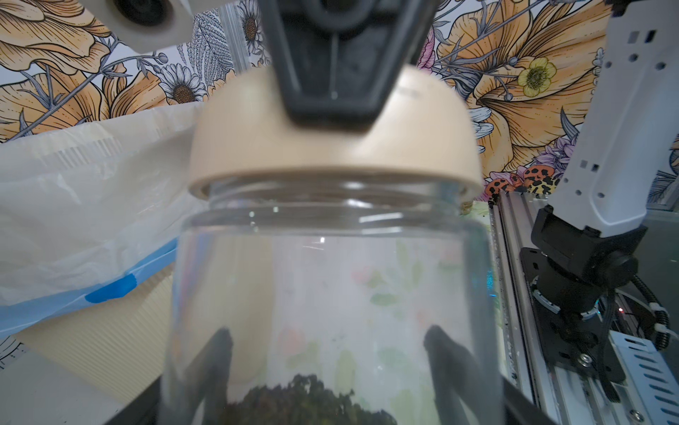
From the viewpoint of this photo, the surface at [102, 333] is 22 cm away.
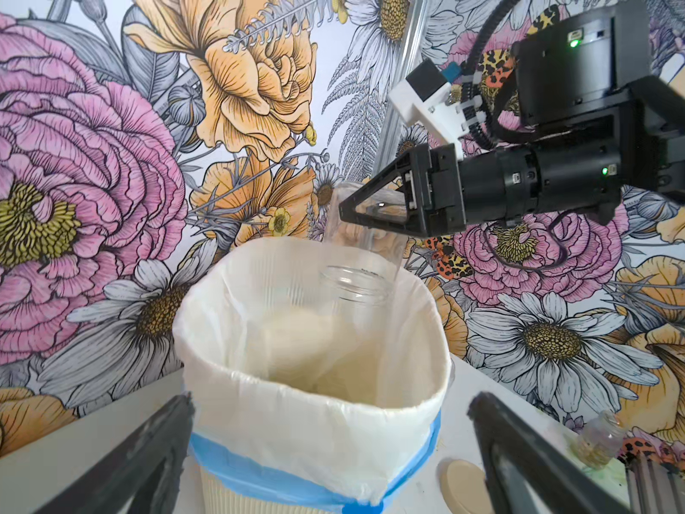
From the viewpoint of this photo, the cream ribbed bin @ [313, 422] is 20 cm away.
